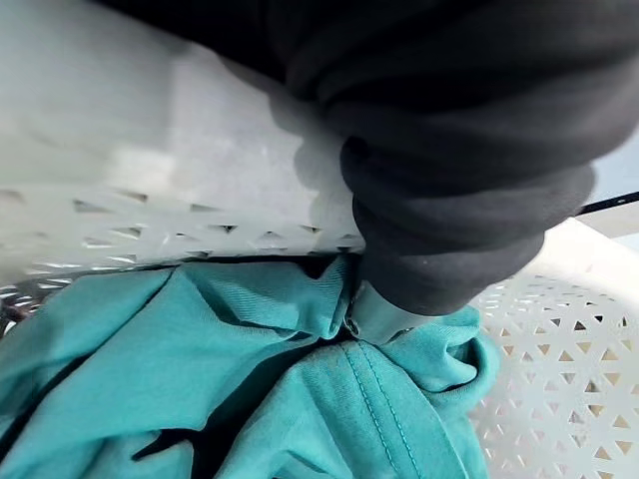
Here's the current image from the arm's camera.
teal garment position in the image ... x=249, y=378
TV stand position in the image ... no TV stand in this image
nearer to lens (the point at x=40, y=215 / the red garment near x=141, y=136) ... not visible
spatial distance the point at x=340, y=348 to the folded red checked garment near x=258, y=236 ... not in view
